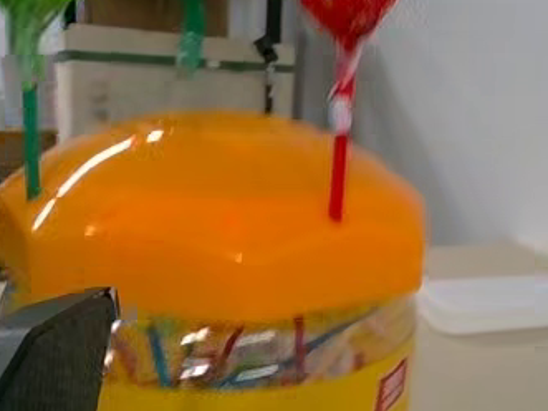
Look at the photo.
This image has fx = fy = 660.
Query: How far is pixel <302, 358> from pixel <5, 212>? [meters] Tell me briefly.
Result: Looks like 0.09m.
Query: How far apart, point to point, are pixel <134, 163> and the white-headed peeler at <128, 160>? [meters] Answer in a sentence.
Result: I'd need a view that shows the white-headed peeler, and this one doesn't.
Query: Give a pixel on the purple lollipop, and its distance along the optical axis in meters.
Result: I don't see a purple lollipop.
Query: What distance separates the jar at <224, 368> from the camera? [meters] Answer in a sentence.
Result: It's about 0.17m away.
